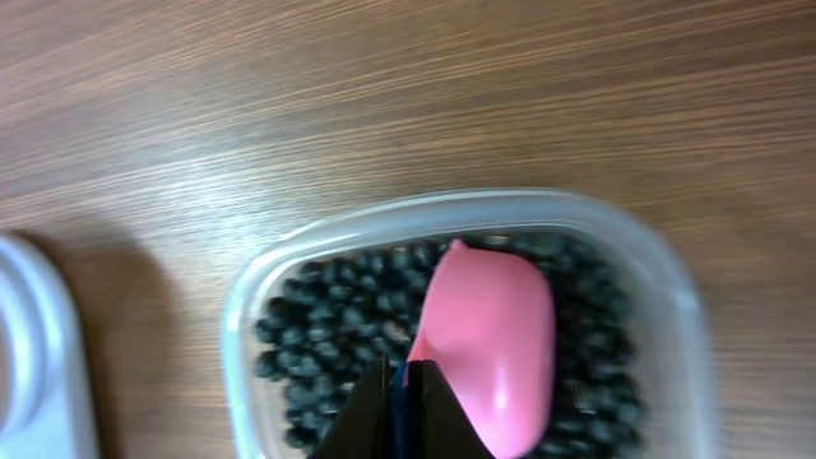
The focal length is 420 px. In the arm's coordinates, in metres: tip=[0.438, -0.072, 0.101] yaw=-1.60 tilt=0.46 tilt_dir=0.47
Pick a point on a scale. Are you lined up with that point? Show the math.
Scale: at (46, 408)
Where the gripper would land: (457, 292)
Gap right in the picture ≈ -0.257 m
Gap up in the picture ≈ -0.085 m
Picture right, in the arm's axes = (cos(yaw), sin(yaw)) = (cos(-1.60), sin(-1.60)) = (-0.029, -1.000)
Picture up, in the arm's axes = (-sin(yaw), cos(yaw)) = (1.000, -0.029)
Move = gap right × picture right + gap up × picture up = -0.257 × (-0.029, -1.000) + (-0.085) × (1.000, -0.029) = (-0.078, 0.259) m
Target = tip + move = (0.438, -0.072) + (-0.078, 0.259) = (0.360, 0.187) m
Distance to move = √((-0.078)² + 0.259²) = 0.270 m
Lined up (within 0.02 m)? 0.270 ≥ 0.02, so no
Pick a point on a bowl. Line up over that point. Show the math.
Bowl: at (672, 374)
Where the gripper would land: (457, 292)
Gap right in the picture ≈ 0.094 m
Gap up in the picture ≈ -0.031 m
Picture right, in the arm's axes = (cos(yaw), sin(yaw)) = (cos(-1.60), sin(-1.60)) = (-0.029, -1.000)
Picture up, in the arm's axes = (-sin(yaw), cos(yaw)) = (1.000, -0.029)
Move = gap right × picture right + gap up × picture up = 0.094 × (-0.029, -1.000) + (-0.031) × (1.000, -0.029) = (-0.034, -0.093) m
Target = tip + move = (0.438, -0.072) + (-0.034, -0.093) = (0.404, -0.165) m
Distance to move = √((-0.034)² + (-0.093)²) = 0.099 m
Lined up to begin with (within 0.02 m)? 0.099 ≥ 0.02, so no
